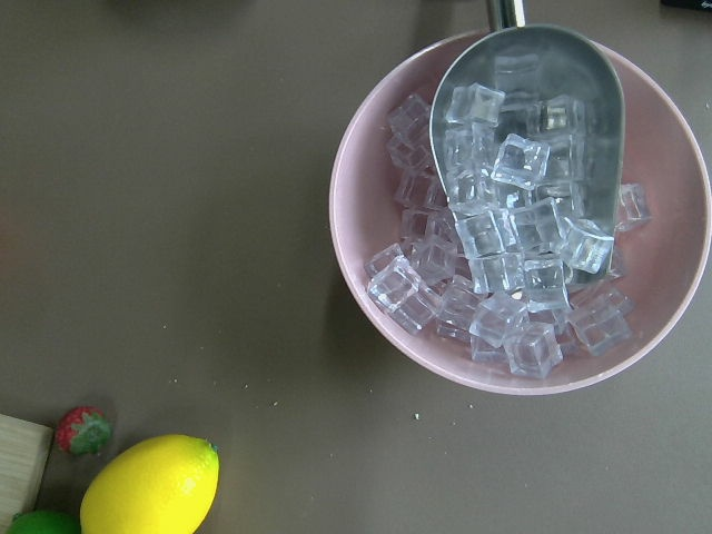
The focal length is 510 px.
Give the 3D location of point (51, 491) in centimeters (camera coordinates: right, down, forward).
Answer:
(-21.5, 15.9, 36.1)

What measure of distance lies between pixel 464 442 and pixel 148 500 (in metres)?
0.20

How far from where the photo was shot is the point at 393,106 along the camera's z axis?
30.8 cm

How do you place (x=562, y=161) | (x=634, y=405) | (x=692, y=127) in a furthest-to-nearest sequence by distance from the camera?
1. (x=692, y=127)
2. (x=634, y=405)
3. (x=562, y=161)

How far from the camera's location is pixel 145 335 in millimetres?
374

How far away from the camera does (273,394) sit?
0.36m

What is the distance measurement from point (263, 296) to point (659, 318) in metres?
0.25

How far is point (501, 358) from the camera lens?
0.963 ft

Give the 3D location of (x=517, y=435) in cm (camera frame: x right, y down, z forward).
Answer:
(10.9, 11.6, 35.1)

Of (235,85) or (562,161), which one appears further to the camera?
(235,85)

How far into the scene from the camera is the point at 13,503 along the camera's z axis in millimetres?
342

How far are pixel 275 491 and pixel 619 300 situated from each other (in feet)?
0.83

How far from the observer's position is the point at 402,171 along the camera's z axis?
345 millimetres

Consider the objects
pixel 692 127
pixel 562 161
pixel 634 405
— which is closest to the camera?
pixel 562 161

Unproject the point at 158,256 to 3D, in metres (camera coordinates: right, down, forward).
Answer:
(-0.147, -0.007, 0.381)

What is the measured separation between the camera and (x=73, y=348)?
1.229 feet

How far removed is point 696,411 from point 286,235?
0.31 metres

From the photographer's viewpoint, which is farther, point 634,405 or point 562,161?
point 634,405

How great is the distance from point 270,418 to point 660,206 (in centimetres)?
28.4

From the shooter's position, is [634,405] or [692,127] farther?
[692,127]

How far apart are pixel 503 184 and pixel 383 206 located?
3.45 inches

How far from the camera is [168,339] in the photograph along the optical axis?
1.221 ft

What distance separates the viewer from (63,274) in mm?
383
